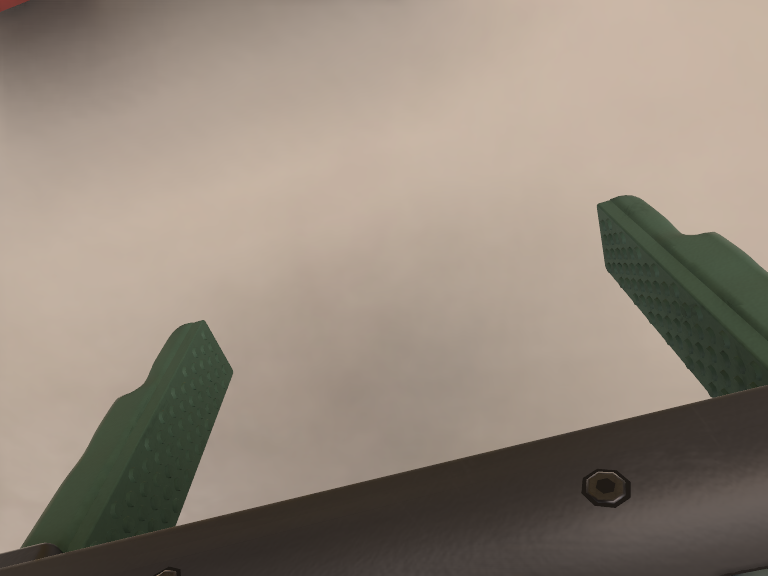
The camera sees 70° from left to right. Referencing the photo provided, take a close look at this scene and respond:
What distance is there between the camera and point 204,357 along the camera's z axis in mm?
149

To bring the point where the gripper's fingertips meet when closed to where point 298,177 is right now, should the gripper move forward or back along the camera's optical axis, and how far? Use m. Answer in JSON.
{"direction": "forward", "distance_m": 0.073}

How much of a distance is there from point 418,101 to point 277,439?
18.9 cm

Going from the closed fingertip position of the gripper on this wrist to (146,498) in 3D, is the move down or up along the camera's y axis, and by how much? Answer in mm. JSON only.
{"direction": "down", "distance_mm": 41}

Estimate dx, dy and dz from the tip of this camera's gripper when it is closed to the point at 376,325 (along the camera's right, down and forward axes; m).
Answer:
(-0.008, 0.016, 0.108)

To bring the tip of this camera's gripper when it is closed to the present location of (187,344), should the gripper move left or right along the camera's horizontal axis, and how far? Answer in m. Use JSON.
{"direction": "left", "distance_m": 0.057}

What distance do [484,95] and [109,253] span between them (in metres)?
0.174

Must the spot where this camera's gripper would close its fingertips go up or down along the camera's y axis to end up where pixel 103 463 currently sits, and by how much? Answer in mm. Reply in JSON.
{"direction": "down", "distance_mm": 33}

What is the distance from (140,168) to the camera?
0.223 metres

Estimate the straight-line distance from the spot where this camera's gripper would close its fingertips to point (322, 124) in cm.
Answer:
9.6

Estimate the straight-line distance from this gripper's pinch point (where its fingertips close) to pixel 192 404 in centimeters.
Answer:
6.1

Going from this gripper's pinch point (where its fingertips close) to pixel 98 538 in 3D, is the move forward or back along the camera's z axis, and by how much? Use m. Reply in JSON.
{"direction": "back", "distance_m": 0.057}

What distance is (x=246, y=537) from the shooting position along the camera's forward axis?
6.5 centimetres

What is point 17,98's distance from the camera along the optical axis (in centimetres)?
21.0

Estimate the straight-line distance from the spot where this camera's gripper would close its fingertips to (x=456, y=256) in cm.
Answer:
9.7

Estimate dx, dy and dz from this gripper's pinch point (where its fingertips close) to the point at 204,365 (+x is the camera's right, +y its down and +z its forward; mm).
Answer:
(-53, 19, -6)

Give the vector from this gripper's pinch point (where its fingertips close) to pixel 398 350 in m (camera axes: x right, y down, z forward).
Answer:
(0.002, 0.029, 0.115)

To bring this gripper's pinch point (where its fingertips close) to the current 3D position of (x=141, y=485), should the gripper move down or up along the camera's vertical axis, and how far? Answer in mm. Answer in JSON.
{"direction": "down", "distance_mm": 38}

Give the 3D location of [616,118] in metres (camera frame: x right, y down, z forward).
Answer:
(0.092, -0.067, 0.216)

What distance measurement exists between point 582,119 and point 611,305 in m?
0.090
